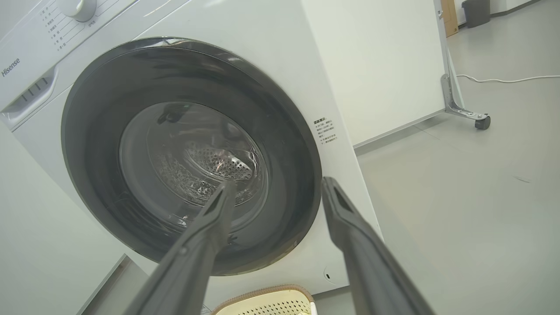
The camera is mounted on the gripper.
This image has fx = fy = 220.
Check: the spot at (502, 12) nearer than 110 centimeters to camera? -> no
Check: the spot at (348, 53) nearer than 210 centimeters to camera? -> yes
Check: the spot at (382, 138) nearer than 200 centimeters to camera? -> yes
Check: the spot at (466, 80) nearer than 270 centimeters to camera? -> yes
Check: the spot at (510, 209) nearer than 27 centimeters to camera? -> no
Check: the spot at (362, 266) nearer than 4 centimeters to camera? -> no
